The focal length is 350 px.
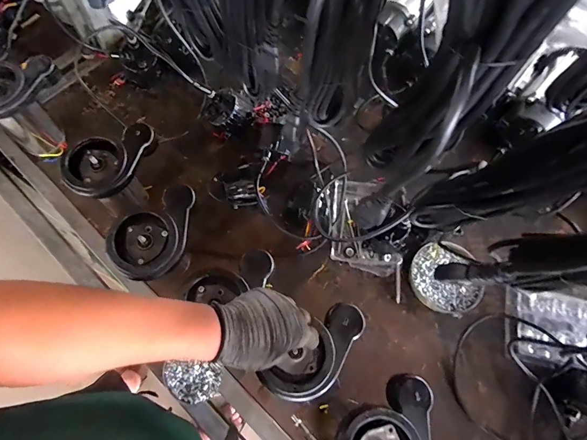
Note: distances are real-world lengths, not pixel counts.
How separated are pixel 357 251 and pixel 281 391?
1.126ft

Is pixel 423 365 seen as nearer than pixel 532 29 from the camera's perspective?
No

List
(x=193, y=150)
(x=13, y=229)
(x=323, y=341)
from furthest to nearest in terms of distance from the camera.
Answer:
(x=13, y=229) > (x=193, y=150) > (x=323, y=341)

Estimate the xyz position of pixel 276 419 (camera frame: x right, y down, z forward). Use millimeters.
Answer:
(-32, 350, 617)

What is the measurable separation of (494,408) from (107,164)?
828 mm

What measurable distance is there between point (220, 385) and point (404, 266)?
1.401ft

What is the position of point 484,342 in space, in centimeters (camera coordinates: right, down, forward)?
(37.0, 24.0, 73.2)

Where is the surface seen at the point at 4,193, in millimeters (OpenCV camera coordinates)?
(-646, -59, 727)

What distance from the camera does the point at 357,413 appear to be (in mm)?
486

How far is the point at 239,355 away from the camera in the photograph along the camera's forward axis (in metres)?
0.394

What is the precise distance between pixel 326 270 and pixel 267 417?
0.295m

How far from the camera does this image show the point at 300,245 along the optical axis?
72.2 centimetres

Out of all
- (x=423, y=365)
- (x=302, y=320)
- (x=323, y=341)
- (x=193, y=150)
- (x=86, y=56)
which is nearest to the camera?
(x=302, y=320)

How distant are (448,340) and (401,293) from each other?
0.119 meters

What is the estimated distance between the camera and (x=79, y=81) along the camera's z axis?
2.741 feet

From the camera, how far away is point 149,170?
0.768 meters

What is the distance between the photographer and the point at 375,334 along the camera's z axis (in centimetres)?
71.4

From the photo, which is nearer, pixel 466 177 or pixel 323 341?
pixel 466 177

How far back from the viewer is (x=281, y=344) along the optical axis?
1.379 ft

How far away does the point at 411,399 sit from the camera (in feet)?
1.633

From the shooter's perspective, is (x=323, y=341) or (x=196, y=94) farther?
(x=196, y=94)

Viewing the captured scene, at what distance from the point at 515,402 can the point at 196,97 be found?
0.911 metres

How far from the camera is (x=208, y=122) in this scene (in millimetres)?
797
